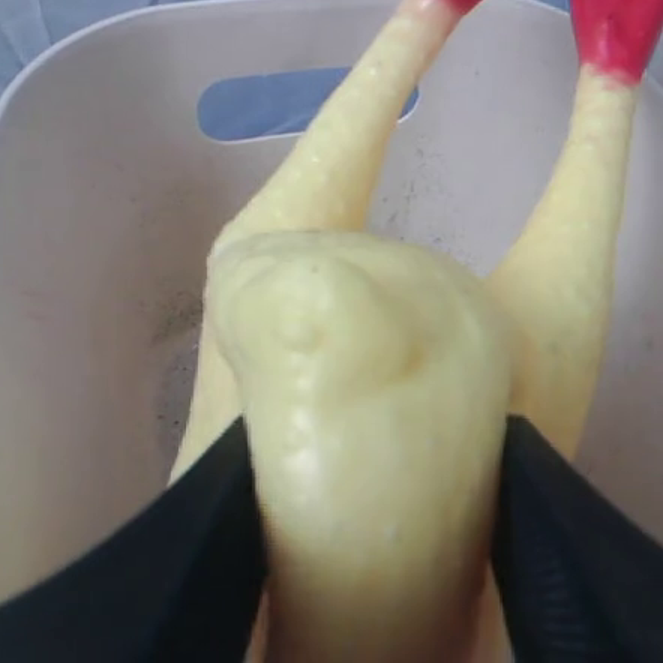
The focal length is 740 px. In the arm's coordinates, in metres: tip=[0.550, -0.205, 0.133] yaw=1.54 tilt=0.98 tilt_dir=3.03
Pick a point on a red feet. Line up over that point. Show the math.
Red feet: at (623, 2)
Where the gripper would land: (387, 465)
Offset right in the image ≈ 0.058 m
Offset up in the image ≈ 0.120 m
Image right, in the arm's axes = (cos(yaw), sin(yaw)) = (cos(1.54), sin(1.54)) = (0.031, 1.000)
Image up, in the arm's axes = (-sin(yaw), cos(yaw)) = (-1.000, 0.031)
Move = offset right · image right + offset up · image up = 0.058 · (0.031, 1.000) + 0.120 · (-1.000, 0.031) = (-0.118, 0.062) m
Target = tip + move = (0.550, -0.205) + (-0.118, 0.062) = (0.432, -0.143) m
Distance to move = √((-0.118)² + 0.062²) = 0.133 m
Lined up before moving (within 0.02 m)? 0.133 ≥ 0.02, so no
